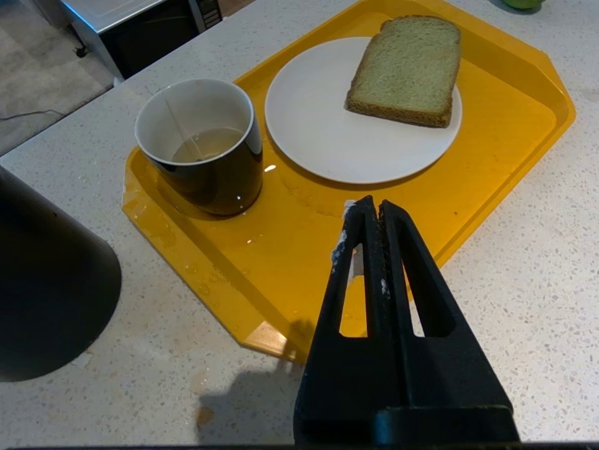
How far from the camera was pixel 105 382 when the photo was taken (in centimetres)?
32.4

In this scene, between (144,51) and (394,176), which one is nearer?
(394,176)

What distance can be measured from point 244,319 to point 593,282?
29.0cm

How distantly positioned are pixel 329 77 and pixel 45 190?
31.1 cm

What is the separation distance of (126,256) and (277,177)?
0.153 meters

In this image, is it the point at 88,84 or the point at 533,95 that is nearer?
the point at 533,95

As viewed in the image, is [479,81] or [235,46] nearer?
[479,81]

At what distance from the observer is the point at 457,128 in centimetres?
38.9

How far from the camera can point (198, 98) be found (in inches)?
13.58

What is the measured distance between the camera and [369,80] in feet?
1.368

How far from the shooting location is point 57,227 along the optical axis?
30.3 centimetres

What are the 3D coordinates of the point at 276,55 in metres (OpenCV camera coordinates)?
(-0.024, -0.191, 0.467)

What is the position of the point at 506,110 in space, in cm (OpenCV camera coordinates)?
(22.2, -12.3, 41.8)

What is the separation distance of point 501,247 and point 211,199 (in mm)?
254

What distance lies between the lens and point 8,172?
0.902 ft

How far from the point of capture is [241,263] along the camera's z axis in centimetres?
36.0

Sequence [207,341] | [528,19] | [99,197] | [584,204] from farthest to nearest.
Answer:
[528,19], [99,197], [584,204], [207,341]

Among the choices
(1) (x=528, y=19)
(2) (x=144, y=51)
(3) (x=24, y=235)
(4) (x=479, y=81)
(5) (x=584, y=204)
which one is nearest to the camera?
(3) (x=24, y=235)

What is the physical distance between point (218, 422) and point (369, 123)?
30.2cm

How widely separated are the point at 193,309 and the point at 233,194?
10.0 centimetres

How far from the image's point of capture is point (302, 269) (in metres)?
0.351

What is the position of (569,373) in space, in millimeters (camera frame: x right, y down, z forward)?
(205, 113, 288)

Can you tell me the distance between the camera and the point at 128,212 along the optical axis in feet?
1.200
